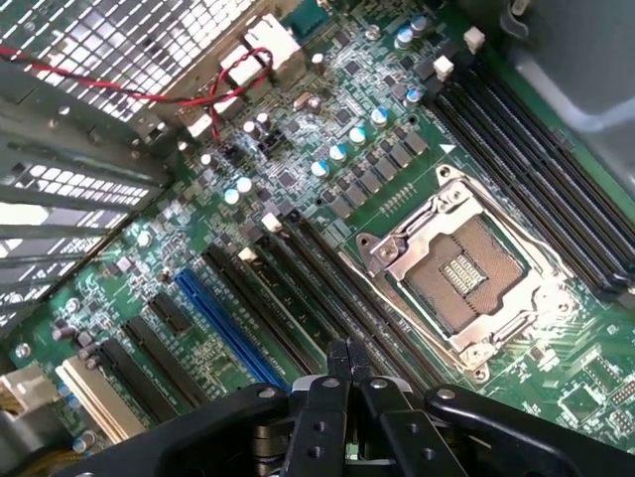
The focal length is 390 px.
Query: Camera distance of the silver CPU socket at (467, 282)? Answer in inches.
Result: Close to 8.1 in.
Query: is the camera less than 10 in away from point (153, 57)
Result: yes
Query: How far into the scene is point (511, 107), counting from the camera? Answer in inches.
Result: Roughly 7.9 in from the viewpoint.
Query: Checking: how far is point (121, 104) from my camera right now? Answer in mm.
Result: Its depth is about 170 mm.
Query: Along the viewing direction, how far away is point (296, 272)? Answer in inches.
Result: Maybe 8.2 in.
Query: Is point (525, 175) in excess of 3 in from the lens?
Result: yes
